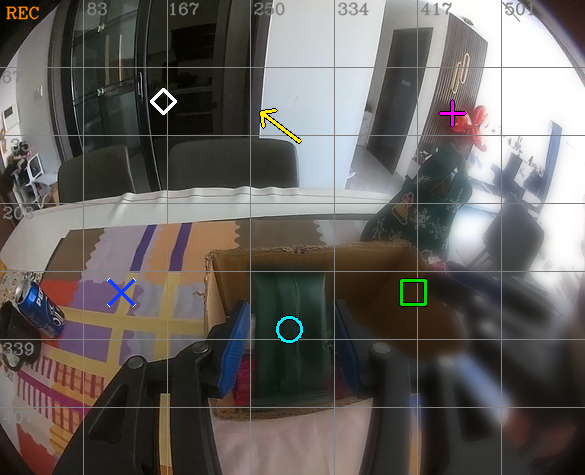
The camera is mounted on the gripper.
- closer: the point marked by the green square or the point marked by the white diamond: The point marked by the green square
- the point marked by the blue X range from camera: 31 cm
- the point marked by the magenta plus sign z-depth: 163 cm
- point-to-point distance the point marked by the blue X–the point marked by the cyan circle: 36 cm
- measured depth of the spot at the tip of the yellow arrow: 106 cm
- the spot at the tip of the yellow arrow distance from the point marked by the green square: 118 cm
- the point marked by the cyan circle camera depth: 11 cm
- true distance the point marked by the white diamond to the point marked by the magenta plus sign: 364 cm
